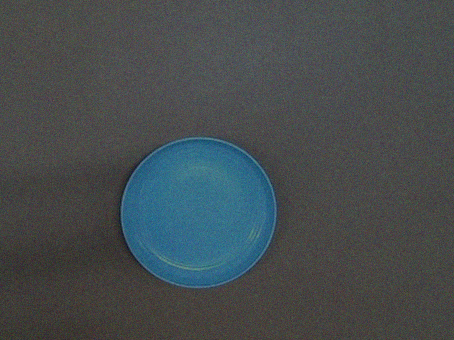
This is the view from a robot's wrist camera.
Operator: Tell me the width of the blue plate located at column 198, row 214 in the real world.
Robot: 198 mm
